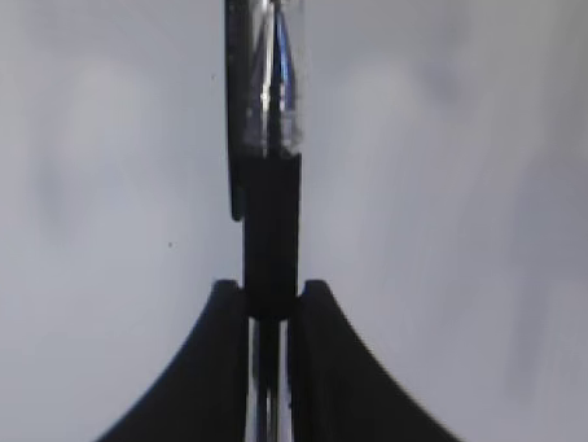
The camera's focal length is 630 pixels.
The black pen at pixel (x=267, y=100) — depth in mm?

97 mm

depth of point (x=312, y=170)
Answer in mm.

248 mm

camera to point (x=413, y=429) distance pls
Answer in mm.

74 mm

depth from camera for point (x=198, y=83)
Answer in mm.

242 mm

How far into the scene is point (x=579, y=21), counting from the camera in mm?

239 mm

